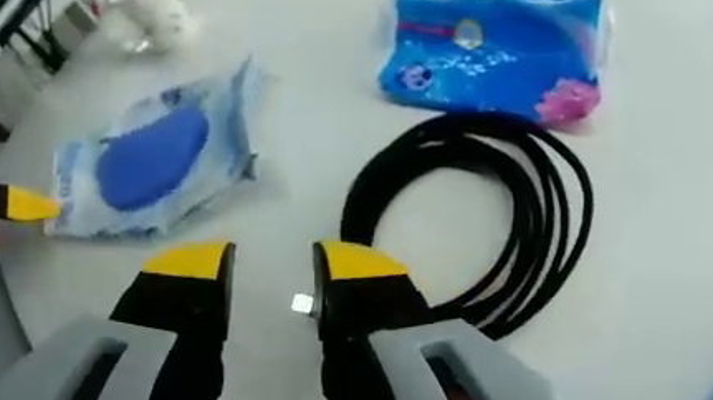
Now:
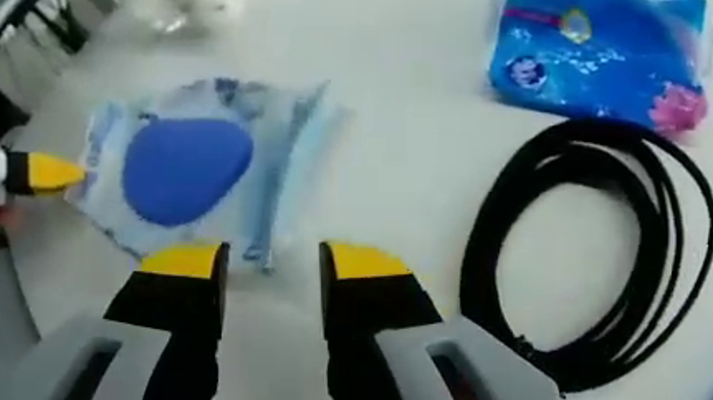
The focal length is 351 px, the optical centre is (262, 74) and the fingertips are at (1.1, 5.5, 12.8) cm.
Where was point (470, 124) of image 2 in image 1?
[366, 121]
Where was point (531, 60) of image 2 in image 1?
[421, 66]
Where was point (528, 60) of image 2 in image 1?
[418, 66]
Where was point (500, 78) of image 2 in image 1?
[392, 82]
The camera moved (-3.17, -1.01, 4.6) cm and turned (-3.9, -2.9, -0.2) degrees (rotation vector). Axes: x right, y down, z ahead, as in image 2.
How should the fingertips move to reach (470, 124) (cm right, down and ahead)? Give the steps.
Match in image 1: (366, 121)
Lens distortion: too large to triangulate
Depth ≈ 14.3 cm
Right of the camera ≈ 9.8 cm
Down from the camera ≈ 2.4 cm
Offset = (right, down, depth) − fingertips = (9.8, 2.4, 14.3) − (1.1, 5.5, 12.8) = (8.7, -3.1, 1.5) cm
Between the fingers? no
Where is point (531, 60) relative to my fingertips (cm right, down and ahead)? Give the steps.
Match in image 1: (421, 66)
Lens distortion: too large to triangulate
Depth ≈ 13.5 cm
Right of the camera ≈ 13.2 cm
Down from the camera ≈ -0.7 cm
Offset = (right, down, depth) − fingertips = (13.2, -0.7, 13.5) − (1.1, 5.5, 12.8) = (12.1, -6.2, 0.7) cm
Between the fingers? no
